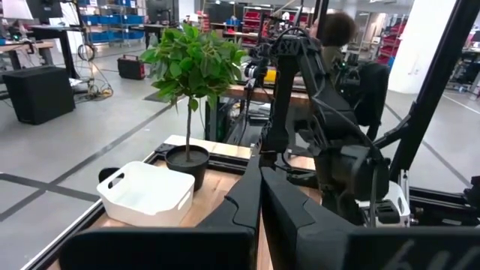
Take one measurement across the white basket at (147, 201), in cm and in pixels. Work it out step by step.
Real size ~ 22.2 cm
Opposite edges: (99, 184), (190, 206)
Size in the image = sqrt((190 - 99)**2 + (206 - 184)**2) = 94 px
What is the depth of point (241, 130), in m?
2.711
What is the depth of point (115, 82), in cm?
472.8
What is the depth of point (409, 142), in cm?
64.0
